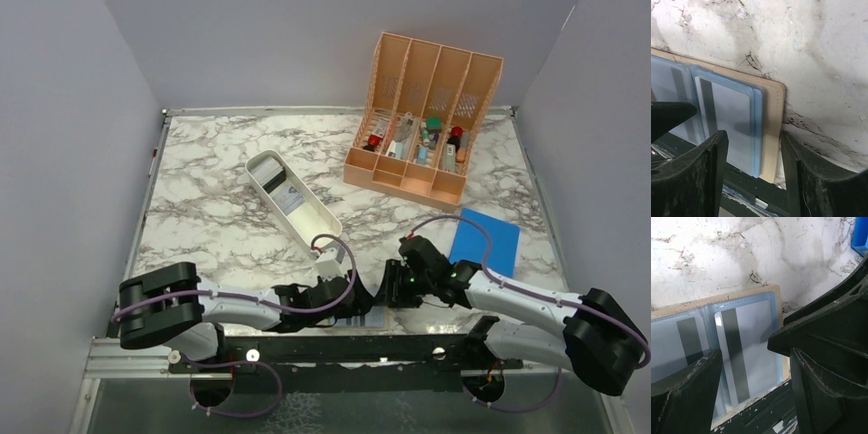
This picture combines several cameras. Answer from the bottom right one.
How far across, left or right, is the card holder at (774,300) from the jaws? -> right: 1.5 cm
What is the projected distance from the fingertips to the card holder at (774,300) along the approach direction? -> roughly 5.6 cm
